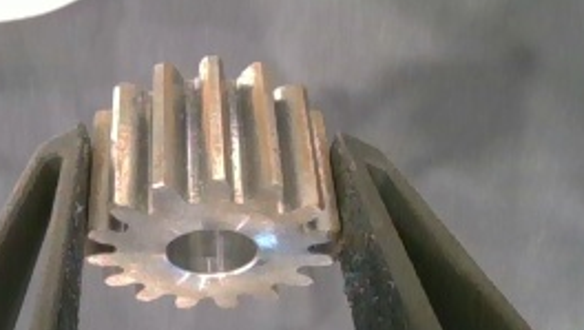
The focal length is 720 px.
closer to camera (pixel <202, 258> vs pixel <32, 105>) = pixel <202, 258>
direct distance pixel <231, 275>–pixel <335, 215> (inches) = 0.8
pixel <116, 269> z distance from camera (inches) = 4.8
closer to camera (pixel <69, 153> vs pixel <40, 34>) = pixel <69, 153>
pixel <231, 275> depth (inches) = 4.8
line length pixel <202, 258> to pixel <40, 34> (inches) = 4.3
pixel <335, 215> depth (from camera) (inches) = 4.6
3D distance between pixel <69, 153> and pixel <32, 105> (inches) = 4.3
